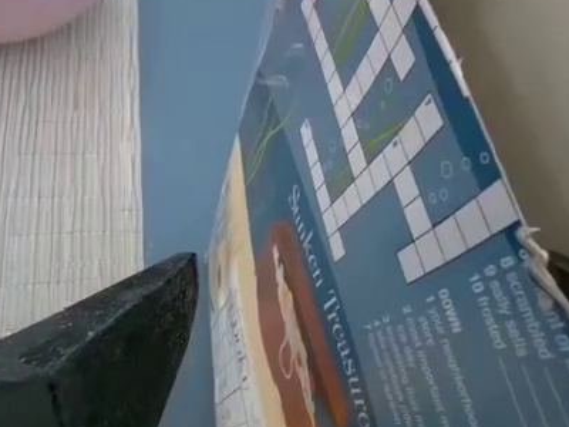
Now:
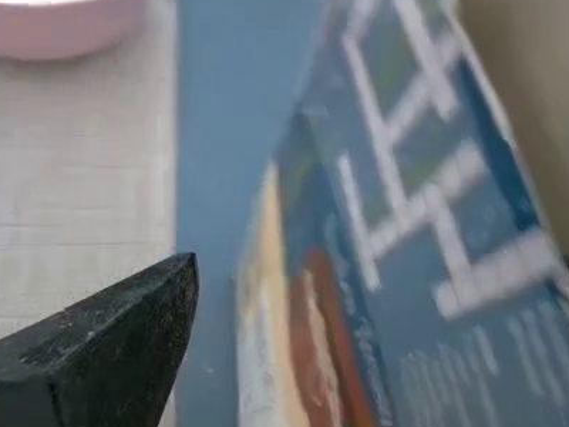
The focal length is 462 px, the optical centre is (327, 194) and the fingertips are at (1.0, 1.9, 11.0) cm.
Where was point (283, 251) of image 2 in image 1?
[251, 227]
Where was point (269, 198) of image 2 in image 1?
[235, 174]
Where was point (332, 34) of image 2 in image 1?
out of view
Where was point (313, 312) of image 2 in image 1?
[281, 287]
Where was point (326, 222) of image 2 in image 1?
[290, 194]
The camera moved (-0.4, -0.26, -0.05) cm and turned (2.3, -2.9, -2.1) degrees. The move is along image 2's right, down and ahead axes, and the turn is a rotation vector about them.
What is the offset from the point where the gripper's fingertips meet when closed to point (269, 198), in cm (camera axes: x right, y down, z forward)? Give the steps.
Same point in image 1: (235, 174)
Lens distortion: small
Corrected for the turn = (235, 174) rotated by (-2.3, 2.9, 2.1) degrees = (260, 190)
Disparity in x = 260 - 269 = -9 px, too small to triangulate
Depth: about 19.1 cm
Right of the camera = (x - centre x) * depth / focal length = (269 - 327) * 19.1 / 462 = -2.4 cm
Down from the camera = (y - centre y) * depth / focal length = (198 - 194) * 19.1 / 462 = 0.2 cm
From the fingertips = (right, down, depth) - fingertips = (-2.4, 0.2, 19.1) - (1.0, 1.9, 11.0) = (-3.4, -1.7, 8.1) cm
Would closing now pinch that exact spot? no
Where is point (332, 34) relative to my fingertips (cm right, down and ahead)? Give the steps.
Same point in image 1: out of view, so can't triangulate
Depth: about 12.6 cm
Right of the camera = (x - centre x) * depth / focal length = (332 - 327) * 12.6 / 462 = 0.1 cm
Down from the camera = (y - centre y) * depth / focal length = (34 - 194) * 12.6 / 462 = -4.4 cm
From the fingertips = (right, down, depth) - fingertips = (0.1, -4.4, 12.6) - (1.0, 1.9, 11.0) = (-0.9, -6.3, 1.6) cm
Would closing now pinch that exact spot? no
